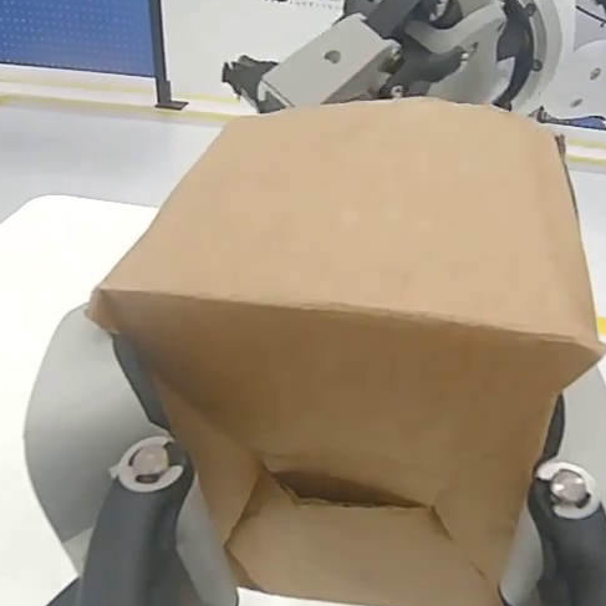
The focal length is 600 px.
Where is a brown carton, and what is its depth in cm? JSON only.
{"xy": [357, 301], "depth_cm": 8.7}
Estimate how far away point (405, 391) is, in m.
0.09
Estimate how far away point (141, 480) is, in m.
0.08
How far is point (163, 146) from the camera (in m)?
2.62
